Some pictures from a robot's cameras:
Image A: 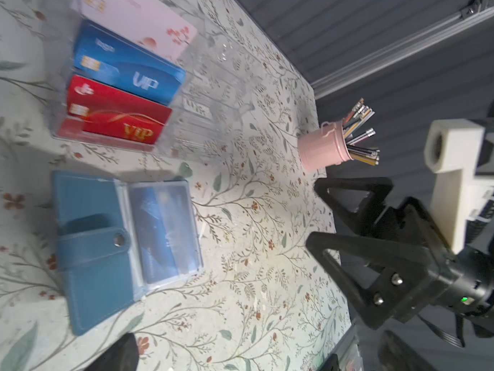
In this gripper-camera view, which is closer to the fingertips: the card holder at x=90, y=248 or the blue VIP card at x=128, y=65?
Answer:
The card holder.
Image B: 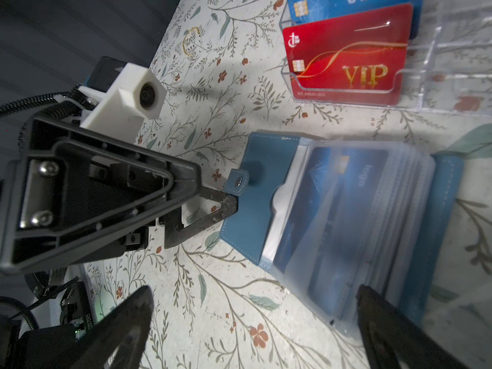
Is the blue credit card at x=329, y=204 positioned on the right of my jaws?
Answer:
Yes.
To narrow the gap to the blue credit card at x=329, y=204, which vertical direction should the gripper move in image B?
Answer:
Up.
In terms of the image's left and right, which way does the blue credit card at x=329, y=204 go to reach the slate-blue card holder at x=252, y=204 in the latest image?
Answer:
Left.
